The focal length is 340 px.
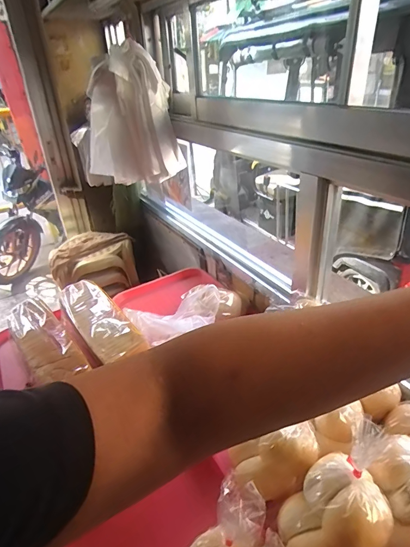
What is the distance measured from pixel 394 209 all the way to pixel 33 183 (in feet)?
7.333

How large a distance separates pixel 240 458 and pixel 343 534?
0.178 meters

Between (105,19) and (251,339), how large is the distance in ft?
4.760

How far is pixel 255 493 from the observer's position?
0.425 meters

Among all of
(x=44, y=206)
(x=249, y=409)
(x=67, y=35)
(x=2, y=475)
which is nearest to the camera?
(x=2, y=475)

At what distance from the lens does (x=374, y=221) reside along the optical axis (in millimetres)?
1710

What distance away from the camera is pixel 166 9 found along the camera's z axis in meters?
0.947

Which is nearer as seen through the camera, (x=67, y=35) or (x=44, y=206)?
(x=67, y=35)

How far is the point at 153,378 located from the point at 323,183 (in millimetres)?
515

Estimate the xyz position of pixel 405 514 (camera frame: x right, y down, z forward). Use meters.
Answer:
(0.244, 0.292, 0.422)

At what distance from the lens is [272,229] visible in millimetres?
2660

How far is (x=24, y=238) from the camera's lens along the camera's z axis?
2.520 meters

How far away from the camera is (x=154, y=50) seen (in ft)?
3.593

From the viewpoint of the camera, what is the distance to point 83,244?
1.381m

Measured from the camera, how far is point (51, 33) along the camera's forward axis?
1.186 meters

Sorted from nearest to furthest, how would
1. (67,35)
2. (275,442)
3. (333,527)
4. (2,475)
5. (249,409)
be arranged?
(2,475) < (249,409) < (333,527) < (275,442) < (67,35)

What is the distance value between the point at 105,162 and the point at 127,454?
91.4cm

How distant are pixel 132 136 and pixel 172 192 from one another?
25.4cm

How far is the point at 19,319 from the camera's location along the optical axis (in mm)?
796

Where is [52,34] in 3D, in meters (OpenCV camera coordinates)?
(-0.535, -0.842, 1.186)

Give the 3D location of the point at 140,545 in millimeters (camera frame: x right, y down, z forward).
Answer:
(-92, 388, 510)

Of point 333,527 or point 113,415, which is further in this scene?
point 333,527

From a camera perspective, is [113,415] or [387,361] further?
[387,361]
